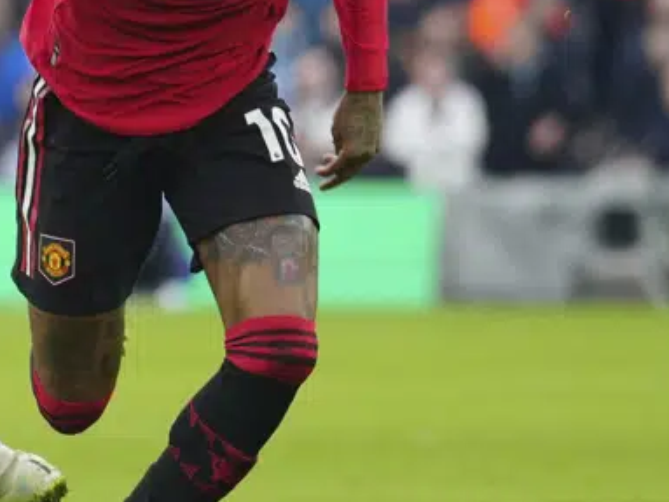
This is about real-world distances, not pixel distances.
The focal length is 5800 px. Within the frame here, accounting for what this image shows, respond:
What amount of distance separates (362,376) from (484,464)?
306 inches

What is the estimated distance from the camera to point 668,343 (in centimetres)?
3679

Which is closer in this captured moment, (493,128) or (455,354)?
(455,354)

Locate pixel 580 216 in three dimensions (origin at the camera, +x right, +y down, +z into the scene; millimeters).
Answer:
(1796, -255, 42402)

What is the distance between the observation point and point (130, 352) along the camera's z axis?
113 ft

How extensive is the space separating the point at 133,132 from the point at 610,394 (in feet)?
50.9

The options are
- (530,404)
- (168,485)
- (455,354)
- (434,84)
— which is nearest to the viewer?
(168,485)

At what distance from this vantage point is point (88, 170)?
15292 millimetres

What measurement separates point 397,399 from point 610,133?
14475 mm

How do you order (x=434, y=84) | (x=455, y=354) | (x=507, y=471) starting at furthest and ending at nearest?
(x=434, y=84)
(x=455, y=354)
(x=507, y=471)

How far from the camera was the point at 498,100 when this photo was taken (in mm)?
43851

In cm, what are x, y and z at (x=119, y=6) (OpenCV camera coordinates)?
(-55, -62, 1480)

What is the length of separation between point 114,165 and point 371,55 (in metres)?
0.79

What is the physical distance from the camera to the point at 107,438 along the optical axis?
85.9 feet

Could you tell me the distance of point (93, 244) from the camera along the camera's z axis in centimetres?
1533

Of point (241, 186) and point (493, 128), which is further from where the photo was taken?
point (493, 128)

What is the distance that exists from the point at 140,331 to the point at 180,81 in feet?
75.7

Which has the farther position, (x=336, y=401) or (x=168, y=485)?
(x=336, y=401)

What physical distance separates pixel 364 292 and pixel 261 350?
95.9 ft

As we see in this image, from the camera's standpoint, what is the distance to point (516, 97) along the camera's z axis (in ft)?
144

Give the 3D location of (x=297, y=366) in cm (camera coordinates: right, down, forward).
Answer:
(-9, 28, 1396)

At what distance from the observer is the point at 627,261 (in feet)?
140

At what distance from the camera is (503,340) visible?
1462 inches
